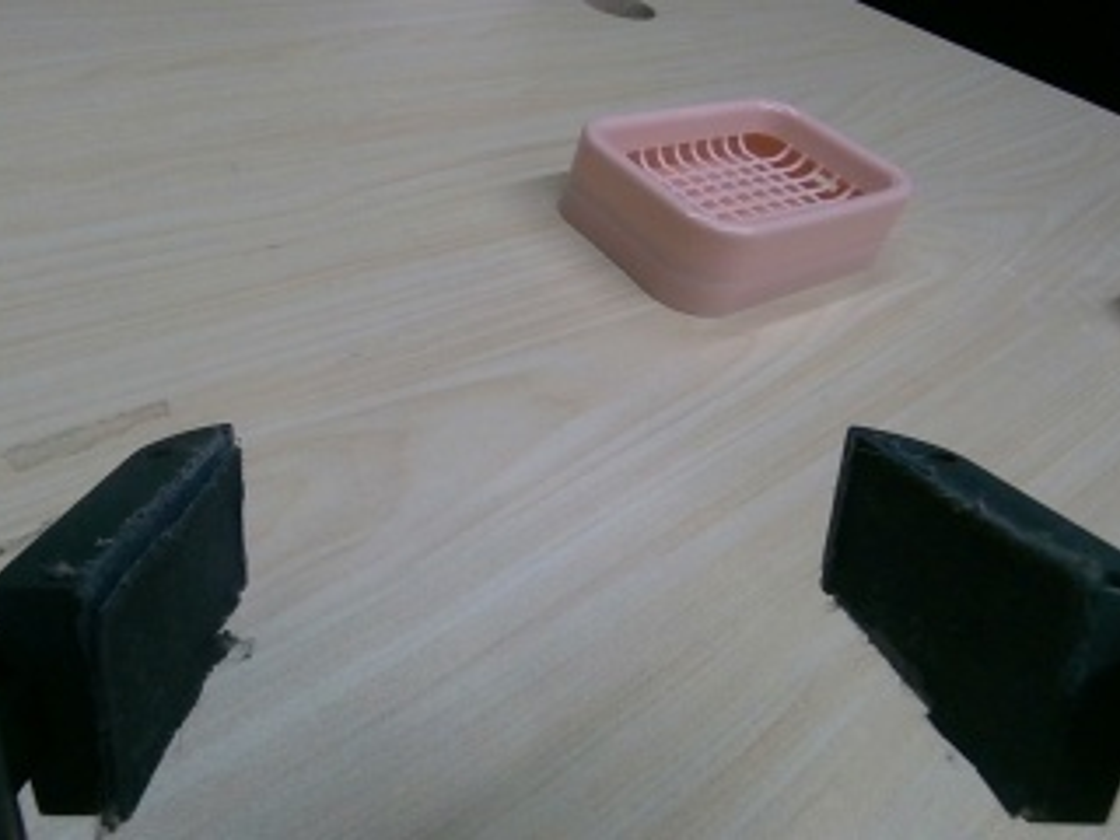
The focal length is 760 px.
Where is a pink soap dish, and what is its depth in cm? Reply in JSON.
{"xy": [740, 201], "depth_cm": 29.6}
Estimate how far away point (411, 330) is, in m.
0.24
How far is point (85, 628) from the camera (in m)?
0.06
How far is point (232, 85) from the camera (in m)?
0.33
